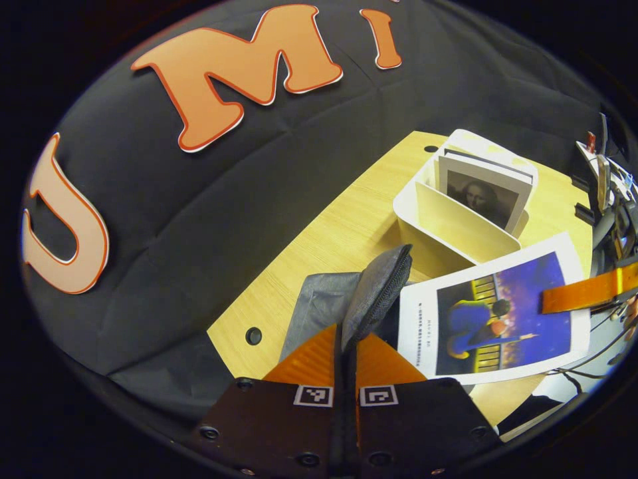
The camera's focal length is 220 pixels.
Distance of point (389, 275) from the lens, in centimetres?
11.5 centimetres

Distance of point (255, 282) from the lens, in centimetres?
59.6 centimetres

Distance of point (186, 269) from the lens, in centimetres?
40.3 centimetres

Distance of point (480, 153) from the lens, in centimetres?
35.7 centimetres

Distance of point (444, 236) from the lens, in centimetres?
41.0 centimetres

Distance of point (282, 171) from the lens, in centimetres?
44.7 centimetres

